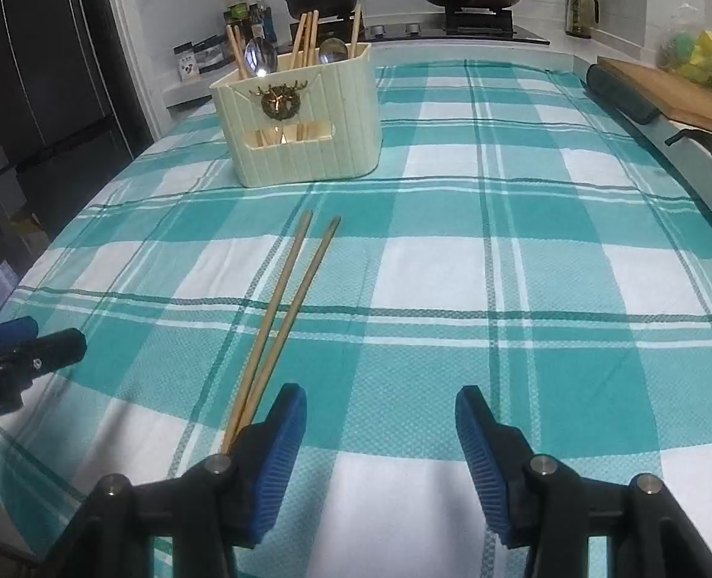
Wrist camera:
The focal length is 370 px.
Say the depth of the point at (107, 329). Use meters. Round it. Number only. 0.27
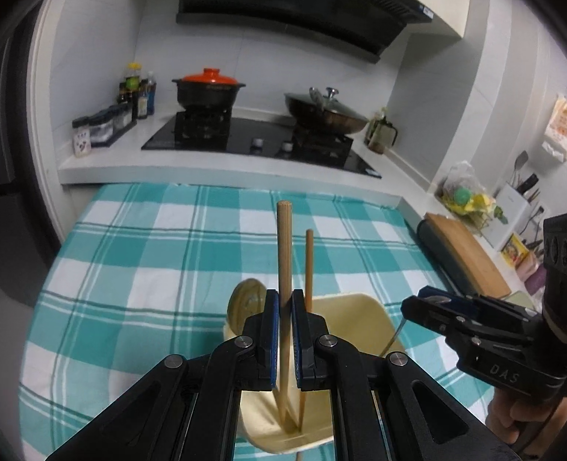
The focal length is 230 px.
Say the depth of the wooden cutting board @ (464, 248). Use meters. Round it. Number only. 0.47
